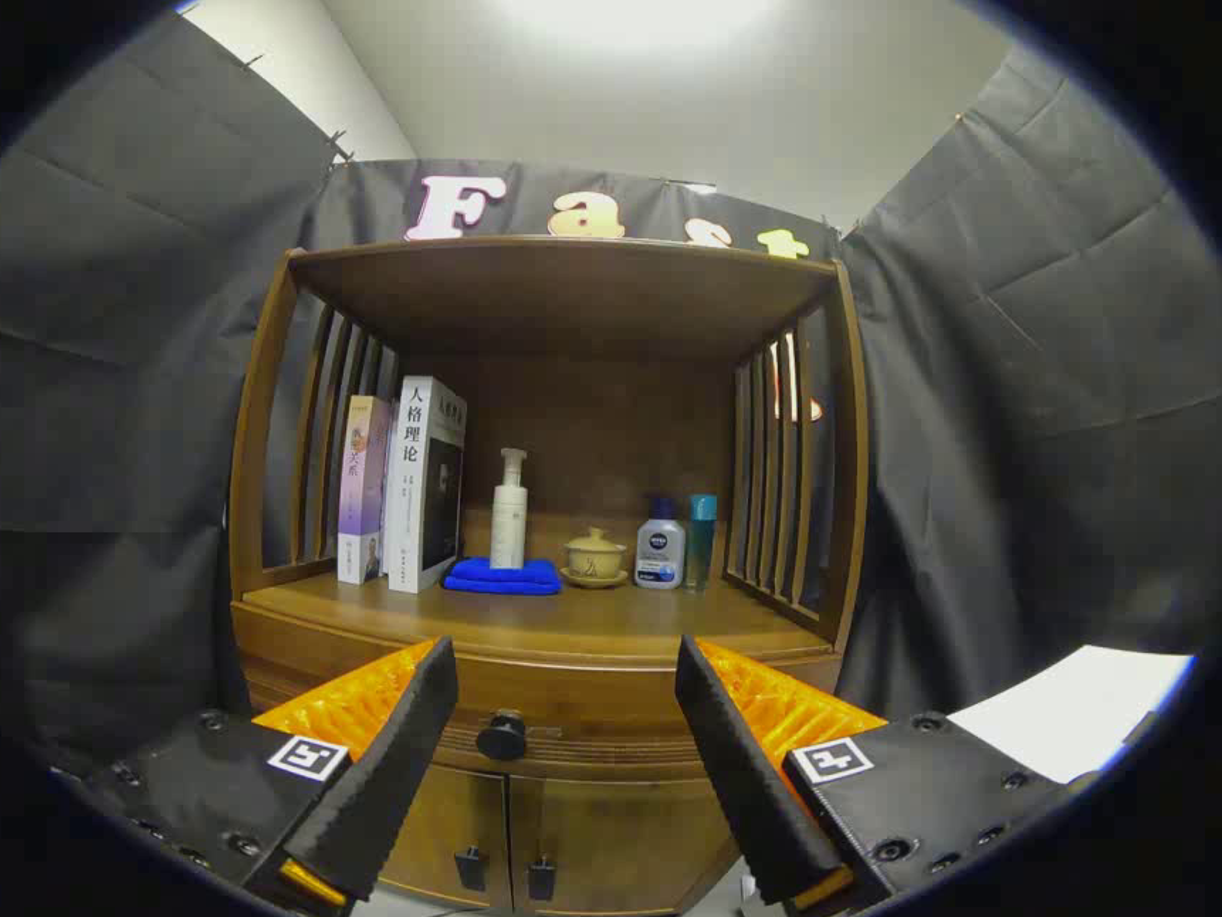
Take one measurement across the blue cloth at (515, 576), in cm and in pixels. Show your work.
Real size ≈ 12.9 cm
Edge pixels: (447, 575), (558, 577)
Apparent size = sqrt((558 - 447)^2 + (577 - 575)^2) = 111 px
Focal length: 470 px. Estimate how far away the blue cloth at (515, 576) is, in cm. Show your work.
Distance = focal length * real size / apparent size = 470 * 12.9 / 111 = 54.6 cm
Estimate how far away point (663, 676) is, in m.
0.306
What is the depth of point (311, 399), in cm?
45.8
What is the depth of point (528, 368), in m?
0.715
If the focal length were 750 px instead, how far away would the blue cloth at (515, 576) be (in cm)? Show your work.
Distance = focal length * real size / apparent size = 750 * 12.9 / 111 = 87.2 cm
